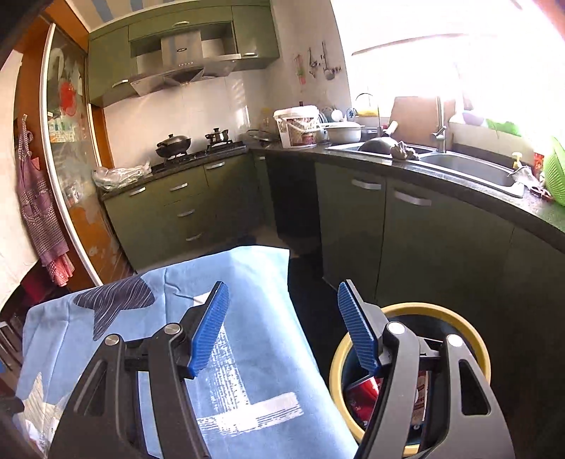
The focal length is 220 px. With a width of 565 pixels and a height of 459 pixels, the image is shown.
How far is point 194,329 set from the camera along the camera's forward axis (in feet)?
0.251

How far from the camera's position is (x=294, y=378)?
0.577ft

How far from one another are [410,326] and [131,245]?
1.867 metres

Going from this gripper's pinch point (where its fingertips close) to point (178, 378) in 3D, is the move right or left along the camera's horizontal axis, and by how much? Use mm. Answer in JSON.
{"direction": "left", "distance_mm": 33}

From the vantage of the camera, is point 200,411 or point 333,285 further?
point 333,285

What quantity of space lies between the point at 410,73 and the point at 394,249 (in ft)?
3.408

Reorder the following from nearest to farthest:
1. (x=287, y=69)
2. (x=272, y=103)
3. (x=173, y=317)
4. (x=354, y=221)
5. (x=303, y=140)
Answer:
(x=173, y=317) < (x=354, y=221) < (x=303, y=140) < (x=287, y=69) < (x=272, y=103)

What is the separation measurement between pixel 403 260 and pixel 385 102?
1.063m

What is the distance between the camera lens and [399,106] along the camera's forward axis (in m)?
0.901

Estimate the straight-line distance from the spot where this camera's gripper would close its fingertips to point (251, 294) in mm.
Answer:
164

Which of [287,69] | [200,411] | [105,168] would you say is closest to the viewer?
[200,411]

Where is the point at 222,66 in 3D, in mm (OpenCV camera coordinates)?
(-492, -1446, 1427)

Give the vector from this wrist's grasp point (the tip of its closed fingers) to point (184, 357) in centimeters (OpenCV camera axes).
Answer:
(-3.6, 0.8, -6.5)

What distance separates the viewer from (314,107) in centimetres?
100.1

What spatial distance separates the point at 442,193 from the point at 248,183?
149.4 cm

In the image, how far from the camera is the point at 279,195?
4.599 ft

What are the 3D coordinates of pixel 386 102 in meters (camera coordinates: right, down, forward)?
(0.671, -0.823, 1.069)

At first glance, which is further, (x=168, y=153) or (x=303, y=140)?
(x=168, y=153)

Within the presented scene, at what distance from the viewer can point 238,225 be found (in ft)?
6.030

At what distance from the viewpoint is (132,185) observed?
1.332m

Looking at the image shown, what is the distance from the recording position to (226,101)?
1.841 meters

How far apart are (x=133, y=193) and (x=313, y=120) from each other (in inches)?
53.05

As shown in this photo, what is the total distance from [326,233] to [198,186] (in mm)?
1067

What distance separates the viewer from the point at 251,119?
6.608 ft

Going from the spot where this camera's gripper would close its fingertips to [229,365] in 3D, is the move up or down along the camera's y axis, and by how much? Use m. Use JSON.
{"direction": "down", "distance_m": 0.105}

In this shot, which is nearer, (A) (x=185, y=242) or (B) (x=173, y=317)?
(B) (x=173, y=317)

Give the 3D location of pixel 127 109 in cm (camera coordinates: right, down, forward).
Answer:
(-144.9, -117.9, 144.1)
